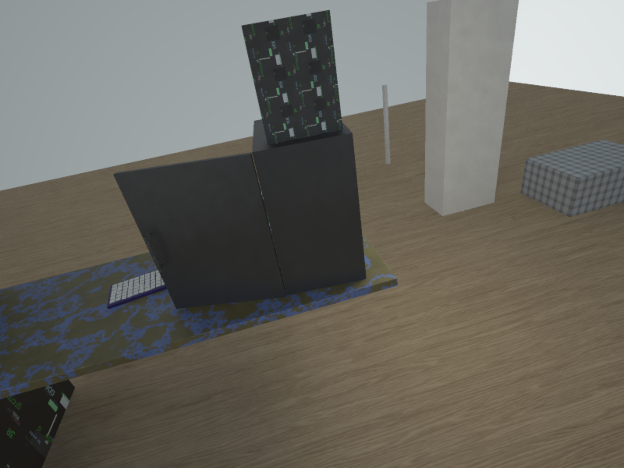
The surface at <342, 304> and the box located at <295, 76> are 1.37 m apart.
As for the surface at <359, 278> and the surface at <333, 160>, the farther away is the surface at <359, 278>.
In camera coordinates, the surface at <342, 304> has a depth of 1.94 m.
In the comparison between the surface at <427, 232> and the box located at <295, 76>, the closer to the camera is the box located at <295, 76>.
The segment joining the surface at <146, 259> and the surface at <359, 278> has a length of 0.89 m.
